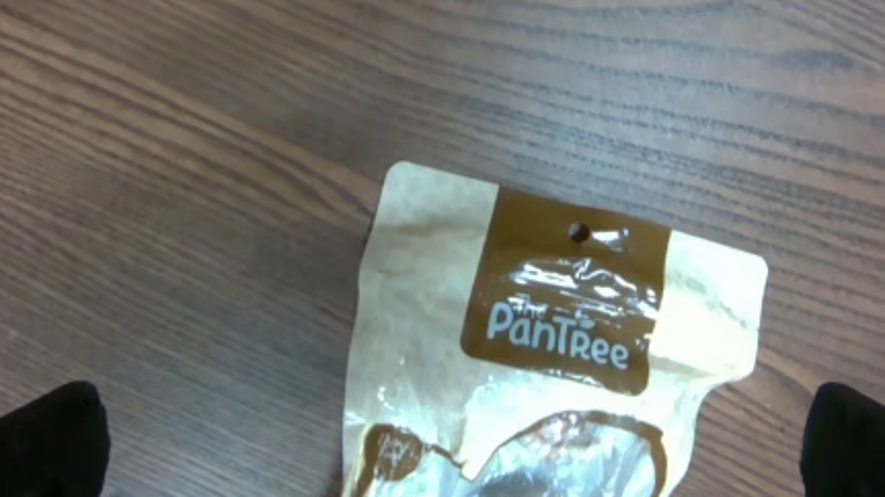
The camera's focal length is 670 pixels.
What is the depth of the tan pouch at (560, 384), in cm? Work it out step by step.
Physical span ≈ 13.2 cm
Edges: (352, 355), (698, 404)
Apparent span = √((698 − 352)² + (404 − 355)²) = 349 px
Distance from the camera = focal length × physical span ÷ apparent span = 670 × 13.2 ÷ 349 = 25.3 cm
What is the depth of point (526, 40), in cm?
26.0
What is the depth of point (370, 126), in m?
0.26
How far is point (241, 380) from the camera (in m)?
0.27
